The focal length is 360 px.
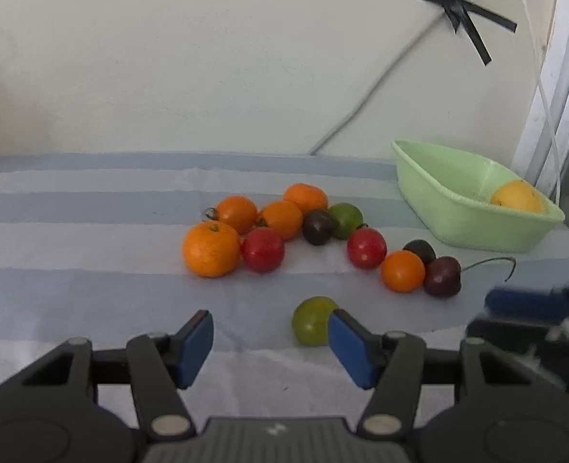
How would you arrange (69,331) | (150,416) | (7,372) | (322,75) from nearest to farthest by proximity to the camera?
(150,416), (7,372), (69,331), (322,75)

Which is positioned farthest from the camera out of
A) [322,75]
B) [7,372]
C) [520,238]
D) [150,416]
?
[322,75]

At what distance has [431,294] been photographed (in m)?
0.234

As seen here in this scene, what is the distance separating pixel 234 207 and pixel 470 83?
17.42 inches

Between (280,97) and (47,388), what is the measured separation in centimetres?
41.5

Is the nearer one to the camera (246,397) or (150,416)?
(150,416)

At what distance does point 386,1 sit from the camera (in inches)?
14.77

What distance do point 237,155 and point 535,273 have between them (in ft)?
1.172

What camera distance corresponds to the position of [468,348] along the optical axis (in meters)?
0.088

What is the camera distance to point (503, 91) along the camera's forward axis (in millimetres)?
491

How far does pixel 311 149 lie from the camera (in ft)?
1.552

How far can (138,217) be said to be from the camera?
26.9 centimetres

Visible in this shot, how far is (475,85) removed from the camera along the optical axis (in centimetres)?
47.3

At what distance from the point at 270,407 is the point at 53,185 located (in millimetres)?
290

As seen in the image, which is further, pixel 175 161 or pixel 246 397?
pixel 175 161

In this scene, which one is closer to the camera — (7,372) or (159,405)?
(159,405)

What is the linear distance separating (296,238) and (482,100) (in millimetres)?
437

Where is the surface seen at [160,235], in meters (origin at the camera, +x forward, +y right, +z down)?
(0.254, -0.091, 0.003)

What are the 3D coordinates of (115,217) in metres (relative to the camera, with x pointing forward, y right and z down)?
(0.264, -0.135, -0.011)

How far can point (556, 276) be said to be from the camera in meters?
0.288

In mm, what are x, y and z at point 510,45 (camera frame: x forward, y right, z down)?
(443, 371, -303)

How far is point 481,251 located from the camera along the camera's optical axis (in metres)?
0.304

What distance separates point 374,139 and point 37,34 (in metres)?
0.463
